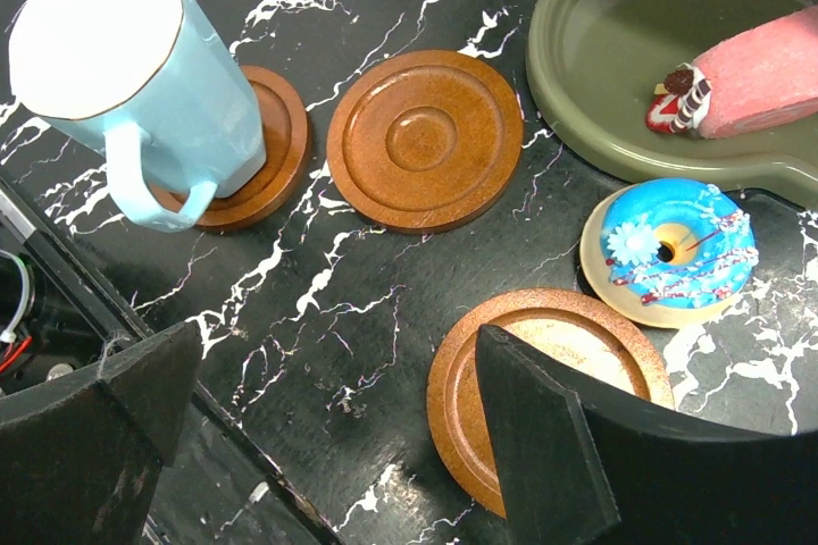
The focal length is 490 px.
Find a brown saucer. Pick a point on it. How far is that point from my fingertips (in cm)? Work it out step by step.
Where the fingertips would meet: at (333, 336), depth ≈ 14.9 cm
Brown saucer: at (424, 148), depth ≈ 27.7 cm
Forward = object depth - fingertip depth = 27.7 - 14.9 = 12.8 cm
Right of the fingertips ≈ 4.4 cm
Down from the fingertips ≈ -9.0 cm
Distance = √(forward² + right² + down²) = √(12.8² + 4.4² + (-9.0)²) = 16.3 cm
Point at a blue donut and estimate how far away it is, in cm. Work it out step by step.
Location: (682, 204)
Edge pixels: (606, 262), (748, 224)
Apparent span = √((748 - 606)² + (262 - 224)²) = 147 px
Real span ≈ 6.0 cm
Depth = focal length · real span / apparent span = 490 · 6.0 / 147 = 20.0 cm
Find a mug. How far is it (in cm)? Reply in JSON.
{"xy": [126, 74], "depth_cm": 19.0}
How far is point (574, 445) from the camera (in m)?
0.083
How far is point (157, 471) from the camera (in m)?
0.118
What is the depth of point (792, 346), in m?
0.219
